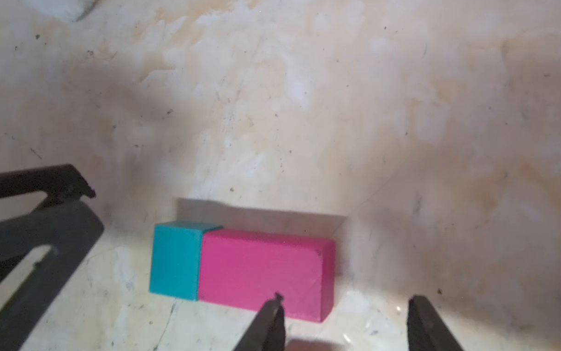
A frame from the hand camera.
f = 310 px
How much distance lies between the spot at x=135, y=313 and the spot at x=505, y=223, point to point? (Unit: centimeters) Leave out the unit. 19.0
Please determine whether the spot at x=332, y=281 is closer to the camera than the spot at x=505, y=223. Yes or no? No
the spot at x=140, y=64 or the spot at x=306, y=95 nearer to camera spot at x=306, y=95
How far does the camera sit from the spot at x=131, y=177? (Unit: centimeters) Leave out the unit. 19.9
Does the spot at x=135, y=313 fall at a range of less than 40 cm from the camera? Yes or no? Yes
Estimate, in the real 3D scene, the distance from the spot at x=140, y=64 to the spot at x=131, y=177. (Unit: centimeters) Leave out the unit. 6.2
